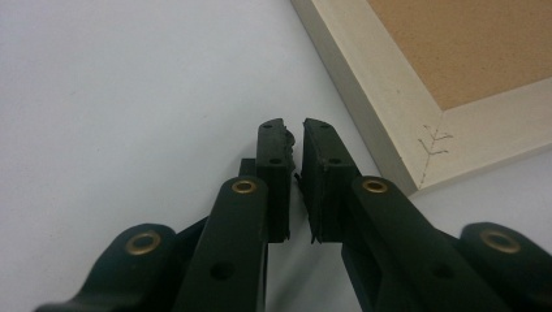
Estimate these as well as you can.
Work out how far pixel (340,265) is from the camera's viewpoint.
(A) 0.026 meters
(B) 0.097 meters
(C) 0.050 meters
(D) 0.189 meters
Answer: (B)
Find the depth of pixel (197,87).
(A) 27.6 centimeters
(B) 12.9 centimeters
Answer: (B)
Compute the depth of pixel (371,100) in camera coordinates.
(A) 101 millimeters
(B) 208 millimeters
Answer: (A)
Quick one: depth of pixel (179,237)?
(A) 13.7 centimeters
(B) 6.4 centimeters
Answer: (B)
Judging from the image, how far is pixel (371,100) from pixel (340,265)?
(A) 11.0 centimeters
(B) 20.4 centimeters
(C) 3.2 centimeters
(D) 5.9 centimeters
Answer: (D)
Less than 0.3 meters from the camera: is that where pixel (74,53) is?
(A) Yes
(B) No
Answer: (A)
